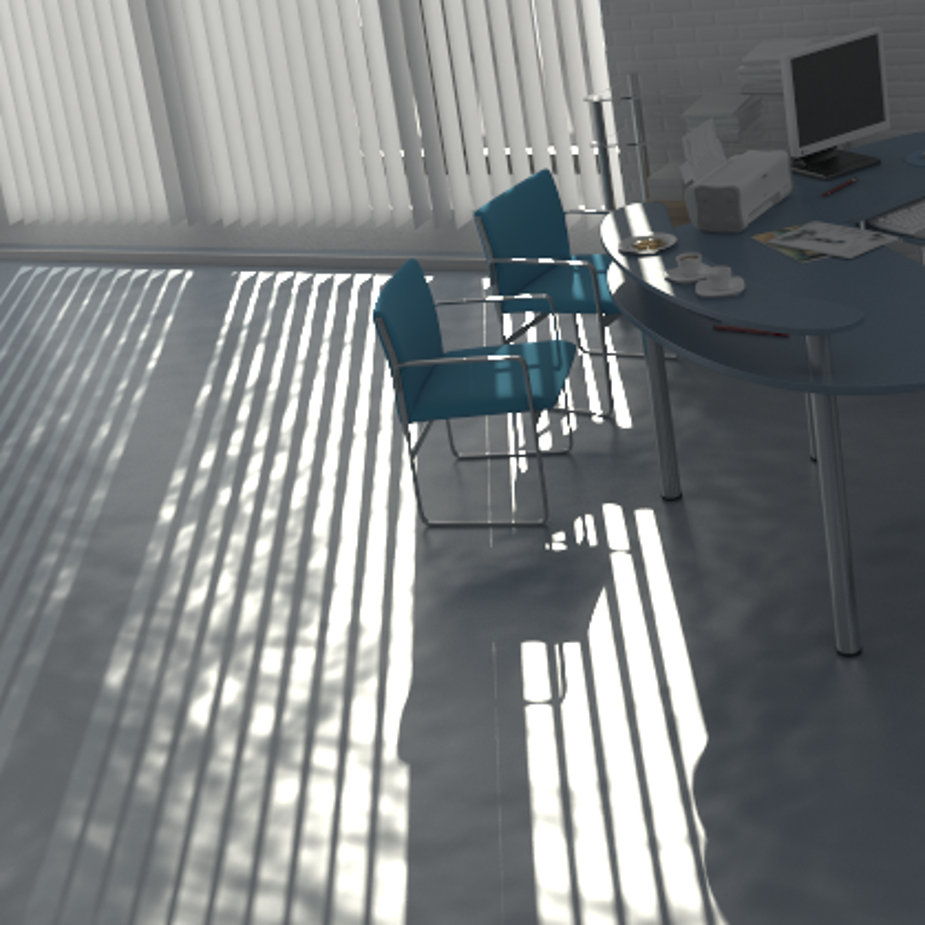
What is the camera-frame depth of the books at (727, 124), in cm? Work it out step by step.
Edges: (686, 126), (762, 111)
Actual size across the view ≈ 28.5 cm
Apparent size = sqrt((762 - 686)^2 + (126 - 111)^2) = 77 px
Focal length ≈ 1960 px
Depth = focal length * actual size / apparent size = 1960 * 28.5 / 77 = 725.5 cm
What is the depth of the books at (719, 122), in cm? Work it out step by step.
Edges: (687, 125), (762, 111)
Actual size across the view ≈ 28.1 cm
Apparent size = sqrt((762 - 687)^2 + (125 - 111)^2) = 76 px
Depth = focal length * actual size / apparent size = 1960 * 28.1 / 76 = 724.7 cm
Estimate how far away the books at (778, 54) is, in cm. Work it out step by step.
Edges: (741, 58), (817, 44)
Actual size across the view ≈ 27.3 cm
Apparent size = sqrt((817 - 741)^2 + (58 - 44)^2) = 77 px
Depth = focal length * actual size / apparent size = 1960 * 27.3 / 77 = 694.9 cm
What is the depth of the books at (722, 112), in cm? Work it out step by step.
Edges: (683, 111), (762, 109)
Actual size across the view ≈ 29.0 cm
Apparent size = sqrt((762 - 683)^2 + (111 - 109)^2) = 79 px
Depth = focal length * actual size / apparent size = 1960 * 29.0 / 79 = 719.5 cm
